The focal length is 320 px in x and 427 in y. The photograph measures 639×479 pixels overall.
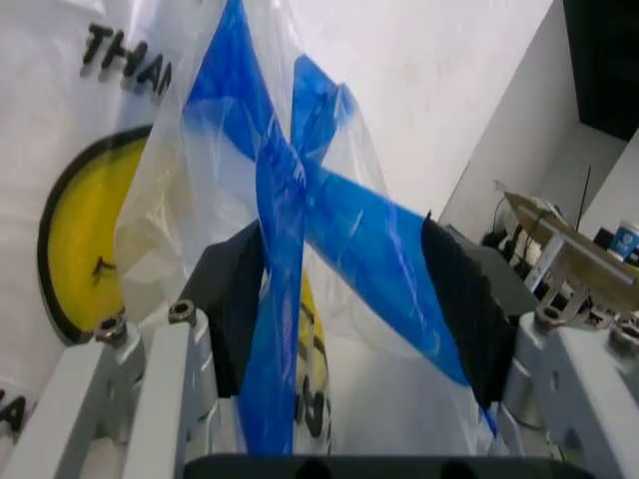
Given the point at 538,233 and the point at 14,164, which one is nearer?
the point at 14,164

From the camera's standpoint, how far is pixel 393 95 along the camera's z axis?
0.395 meters

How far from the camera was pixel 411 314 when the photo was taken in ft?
0.520

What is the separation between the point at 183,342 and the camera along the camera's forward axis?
0.242 feet

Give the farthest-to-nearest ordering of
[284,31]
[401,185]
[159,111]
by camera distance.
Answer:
[401,185]
[284,31]
[159,111]

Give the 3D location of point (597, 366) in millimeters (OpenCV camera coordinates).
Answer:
(57, 19, 66)

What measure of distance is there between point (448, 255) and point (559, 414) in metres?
0.054

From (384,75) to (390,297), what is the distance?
0.896 ft

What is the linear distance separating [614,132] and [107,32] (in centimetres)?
500.0

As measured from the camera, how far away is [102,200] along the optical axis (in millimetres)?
181

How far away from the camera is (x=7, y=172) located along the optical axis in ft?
0.536

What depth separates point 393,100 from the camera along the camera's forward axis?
1.307 ft

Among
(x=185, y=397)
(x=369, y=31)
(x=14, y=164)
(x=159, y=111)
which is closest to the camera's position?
(x=185, y=397)

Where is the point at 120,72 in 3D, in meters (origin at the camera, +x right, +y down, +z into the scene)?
(-0.108, -0.069, 0.173)

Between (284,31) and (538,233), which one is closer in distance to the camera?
(284,31)

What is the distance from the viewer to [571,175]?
3866mm

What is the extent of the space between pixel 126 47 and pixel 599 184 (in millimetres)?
4872

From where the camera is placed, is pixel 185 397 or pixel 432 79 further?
pixel 432 79

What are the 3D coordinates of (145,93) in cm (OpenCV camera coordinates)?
(-10.3, -6.5, 18.8)

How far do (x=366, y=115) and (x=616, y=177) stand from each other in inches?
180.48

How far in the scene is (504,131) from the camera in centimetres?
300.0

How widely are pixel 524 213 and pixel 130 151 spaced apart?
173.8 centimetres

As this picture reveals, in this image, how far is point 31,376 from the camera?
6.71 inches
